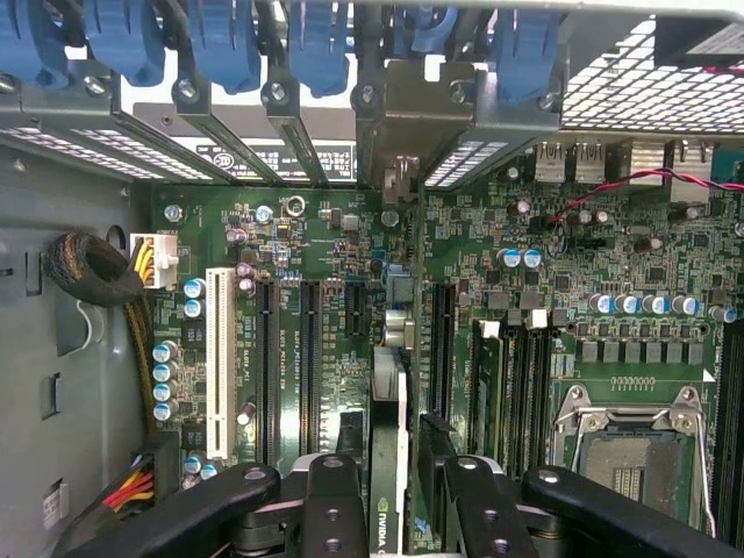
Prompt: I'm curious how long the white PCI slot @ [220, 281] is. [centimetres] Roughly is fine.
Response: 9

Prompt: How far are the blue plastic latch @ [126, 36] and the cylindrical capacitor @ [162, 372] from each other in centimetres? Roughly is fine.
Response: 16

